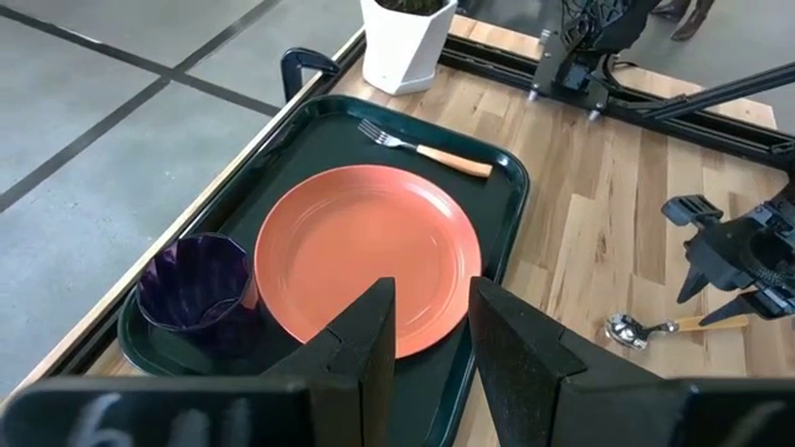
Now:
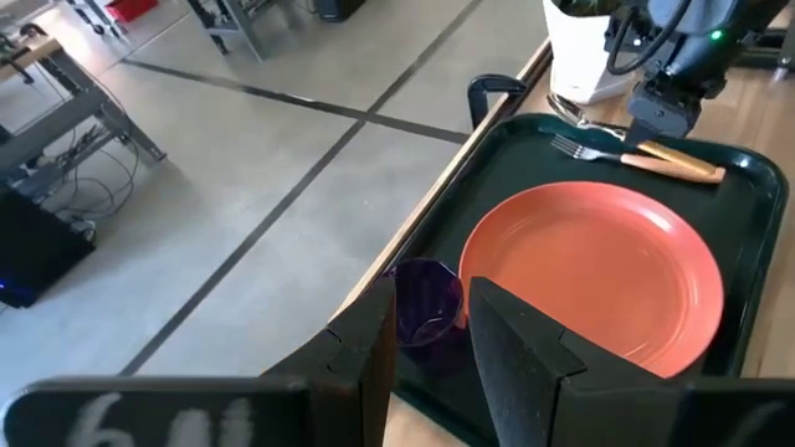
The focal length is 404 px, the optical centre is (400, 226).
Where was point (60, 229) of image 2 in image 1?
out of view
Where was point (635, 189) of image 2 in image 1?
[425, 177]
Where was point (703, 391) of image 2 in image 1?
on the gripper
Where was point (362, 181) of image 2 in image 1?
[162, 147]
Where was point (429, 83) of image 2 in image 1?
[250, 49]
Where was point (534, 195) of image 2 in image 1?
[337, 175]
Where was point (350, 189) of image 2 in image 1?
[147, 155]
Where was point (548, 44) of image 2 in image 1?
[362, 32]
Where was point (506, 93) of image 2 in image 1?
[320, 71]
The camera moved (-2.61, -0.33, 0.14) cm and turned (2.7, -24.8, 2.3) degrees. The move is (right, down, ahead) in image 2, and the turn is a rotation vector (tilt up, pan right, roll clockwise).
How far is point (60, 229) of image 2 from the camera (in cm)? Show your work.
Match in image 1: out of view, so can't triangulate
Depth by eye ~ 212.9 cm
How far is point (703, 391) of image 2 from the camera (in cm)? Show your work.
Match in image 1: it moves with the camera, so can't triangulate
Depth by eye ~ 3.6 cm
